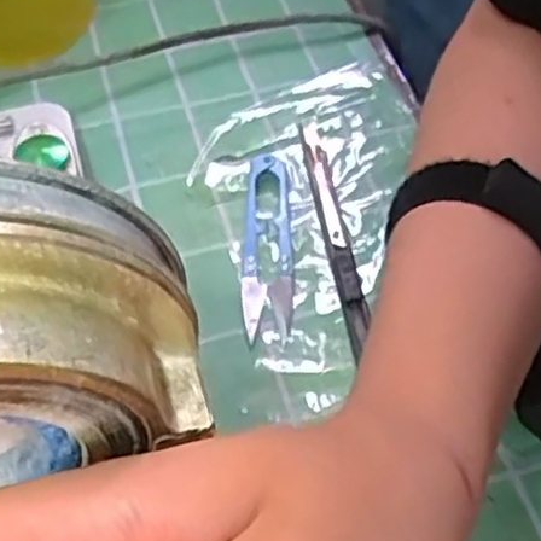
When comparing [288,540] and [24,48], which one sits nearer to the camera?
[288,540]

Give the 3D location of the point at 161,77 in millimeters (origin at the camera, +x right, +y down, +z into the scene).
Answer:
(-61, -108, 461)

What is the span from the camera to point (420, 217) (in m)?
0.291

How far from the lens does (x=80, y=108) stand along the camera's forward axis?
446 mm

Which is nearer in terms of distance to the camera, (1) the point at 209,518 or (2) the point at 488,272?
(1) the point at 209,518

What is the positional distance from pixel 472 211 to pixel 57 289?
162 millimetres

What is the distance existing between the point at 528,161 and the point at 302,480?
0.193m

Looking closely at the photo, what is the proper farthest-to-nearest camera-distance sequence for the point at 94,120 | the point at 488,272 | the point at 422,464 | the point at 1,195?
the point at 94,120 → the point at 488,272 → the point at 422,464 → the point at 1,195

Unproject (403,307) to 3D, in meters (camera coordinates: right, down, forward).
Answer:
(0.041, 0.011, 0.255)

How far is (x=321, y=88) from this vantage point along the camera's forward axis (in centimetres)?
45.3

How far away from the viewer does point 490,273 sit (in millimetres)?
263

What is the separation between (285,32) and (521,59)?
0.189m

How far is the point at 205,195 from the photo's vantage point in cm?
41.4

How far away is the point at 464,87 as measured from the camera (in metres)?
0.324

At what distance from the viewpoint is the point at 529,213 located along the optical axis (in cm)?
28.5

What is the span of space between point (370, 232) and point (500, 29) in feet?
0.378

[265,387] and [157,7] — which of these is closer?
[265,387]

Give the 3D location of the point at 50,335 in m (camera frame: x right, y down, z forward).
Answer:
(-0.043, 0.013, 0.159)

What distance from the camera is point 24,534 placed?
166 mm

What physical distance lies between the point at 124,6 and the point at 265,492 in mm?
395

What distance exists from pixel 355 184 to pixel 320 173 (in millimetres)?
19

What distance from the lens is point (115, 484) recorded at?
0.173 metres

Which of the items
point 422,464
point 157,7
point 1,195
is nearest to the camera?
point 1,195
